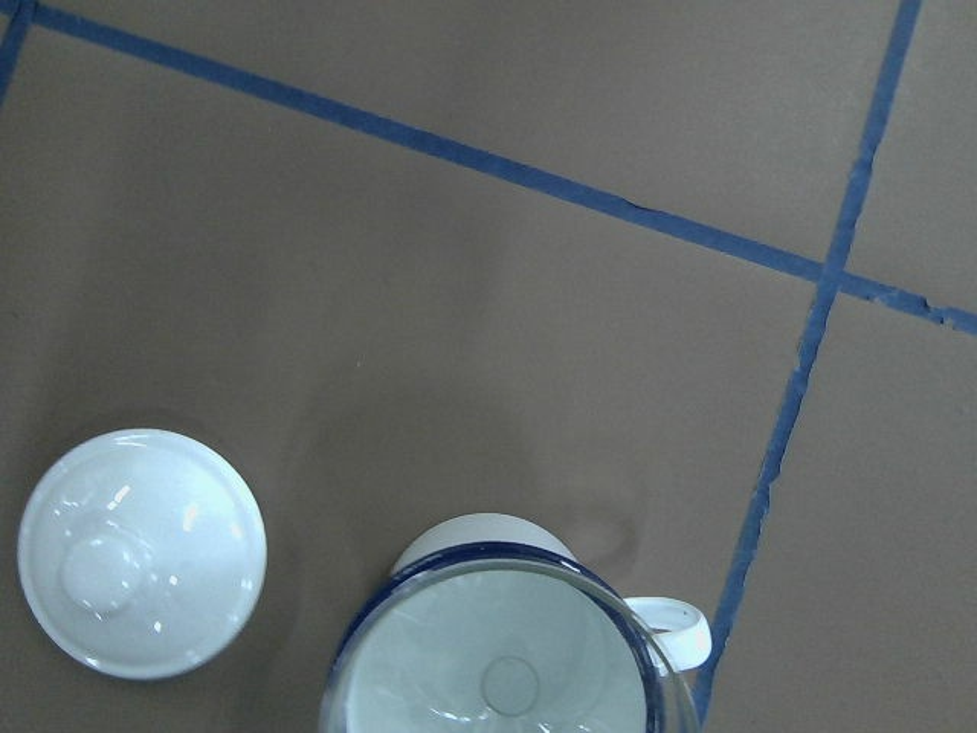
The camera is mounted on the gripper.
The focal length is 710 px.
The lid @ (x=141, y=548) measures 11.1 cm across.
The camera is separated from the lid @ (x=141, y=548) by 30.8 cm.
